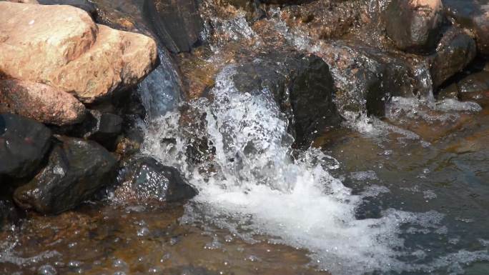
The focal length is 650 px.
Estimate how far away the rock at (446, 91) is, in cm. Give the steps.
Edges: (436, 96), (458, 96)
Physical size ≈ 26.8 cm
Apparent size = 458 - 436 = 22 px
Depth = focal length × physical size / apparent size = 650 × 26.8 / 22 = 791.8 cm
